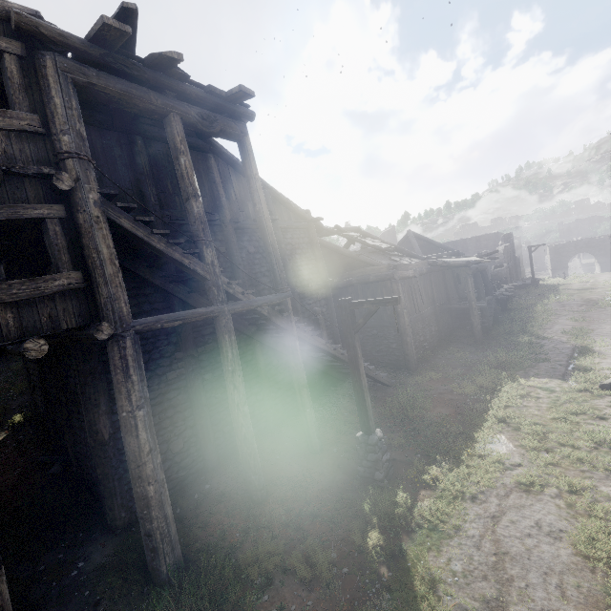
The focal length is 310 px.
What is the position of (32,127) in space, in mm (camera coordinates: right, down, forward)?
(-4789, -3128, 5367)

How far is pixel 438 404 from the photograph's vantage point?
1167 cm

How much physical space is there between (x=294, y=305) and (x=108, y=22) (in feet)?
30.7

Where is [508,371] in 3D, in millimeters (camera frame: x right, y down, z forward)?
(8871, 2901, 13359)

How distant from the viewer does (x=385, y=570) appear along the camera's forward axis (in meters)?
5.50

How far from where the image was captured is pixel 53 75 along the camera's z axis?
5.53 meters

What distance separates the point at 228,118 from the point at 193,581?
10.6m

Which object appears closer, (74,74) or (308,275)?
(74,74)

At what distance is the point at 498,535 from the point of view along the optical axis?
5.66 m

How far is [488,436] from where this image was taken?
891 cm

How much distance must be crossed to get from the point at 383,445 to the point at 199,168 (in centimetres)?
1019

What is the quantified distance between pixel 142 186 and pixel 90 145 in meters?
1.43

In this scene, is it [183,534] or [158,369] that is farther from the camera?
[158,369]

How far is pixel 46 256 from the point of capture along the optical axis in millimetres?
8719

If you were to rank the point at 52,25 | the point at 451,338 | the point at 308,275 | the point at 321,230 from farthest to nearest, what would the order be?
1. the point at 451,338
2. the point at 321,230
3. the point at 308,275
4. the point at 52,25

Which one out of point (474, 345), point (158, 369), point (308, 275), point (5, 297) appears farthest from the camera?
point (474, 345)

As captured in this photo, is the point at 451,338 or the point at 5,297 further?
the point at 451,338

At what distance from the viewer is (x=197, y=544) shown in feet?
21.5

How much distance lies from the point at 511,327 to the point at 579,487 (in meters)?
15.3

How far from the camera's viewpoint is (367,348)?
669 inches

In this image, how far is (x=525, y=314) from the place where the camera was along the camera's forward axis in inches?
868

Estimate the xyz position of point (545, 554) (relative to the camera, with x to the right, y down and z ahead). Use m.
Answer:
(4.07, 4.22, 5.18)

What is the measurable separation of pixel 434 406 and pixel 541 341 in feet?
29.3
